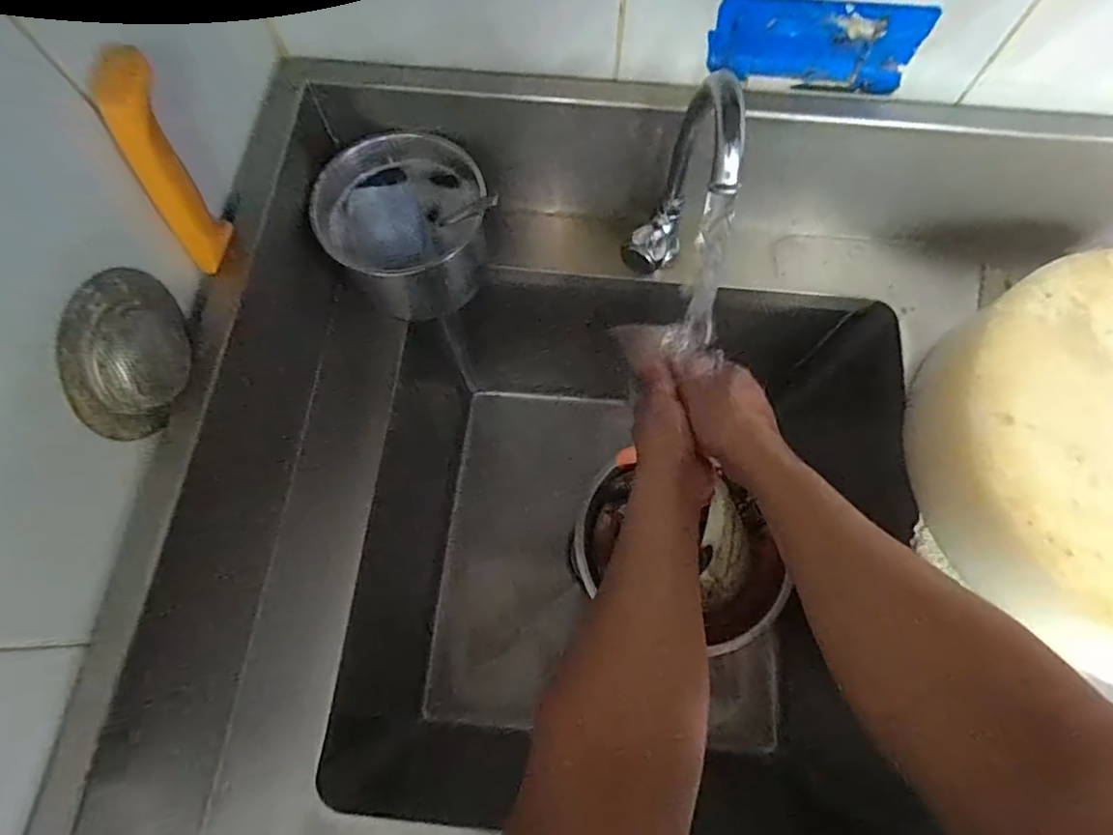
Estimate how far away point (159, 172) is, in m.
0.366
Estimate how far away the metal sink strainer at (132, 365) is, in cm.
36.8
